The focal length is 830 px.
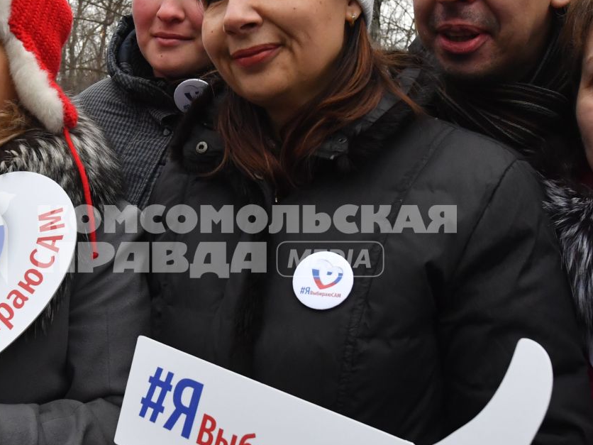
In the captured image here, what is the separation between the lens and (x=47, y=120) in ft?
5.65

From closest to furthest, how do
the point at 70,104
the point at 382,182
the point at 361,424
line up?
the point at 361,424 < the point at 382,182 < the point at 70,104

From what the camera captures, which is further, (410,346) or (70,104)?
(70,104)

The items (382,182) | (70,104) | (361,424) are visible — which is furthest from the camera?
(70,104)

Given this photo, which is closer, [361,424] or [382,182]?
[361,424]

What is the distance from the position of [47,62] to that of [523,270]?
1.12m

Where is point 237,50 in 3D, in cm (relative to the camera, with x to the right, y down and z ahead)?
(-11, -31, 150)

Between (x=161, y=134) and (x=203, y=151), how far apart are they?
0.71 meters

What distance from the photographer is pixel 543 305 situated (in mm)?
1353

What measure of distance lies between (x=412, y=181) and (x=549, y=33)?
2.47 ft

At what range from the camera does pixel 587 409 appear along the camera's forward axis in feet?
4.36

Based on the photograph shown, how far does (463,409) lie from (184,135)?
784mm

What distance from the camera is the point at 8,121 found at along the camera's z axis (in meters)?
1.71

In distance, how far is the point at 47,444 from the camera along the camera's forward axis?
144 cm

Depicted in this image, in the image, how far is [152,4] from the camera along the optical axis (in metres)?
2.38

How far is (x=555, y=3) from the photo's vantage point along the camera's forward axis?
1986mm

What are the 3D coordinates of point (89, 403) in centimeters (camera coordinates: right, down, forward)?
(-40, 35, 156)

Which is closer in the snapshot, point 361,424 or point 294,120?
point 361,424

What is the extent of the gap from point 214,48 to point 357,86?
28 cm

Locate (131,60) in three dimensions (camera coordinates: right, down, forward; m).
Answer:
(-0.51, -0.50, 2.53)

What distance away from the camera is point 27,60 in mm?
1726

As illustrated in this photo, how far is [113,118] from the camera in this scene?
2403 mm

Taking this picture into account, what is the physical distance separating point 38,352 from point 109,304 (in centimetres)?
17
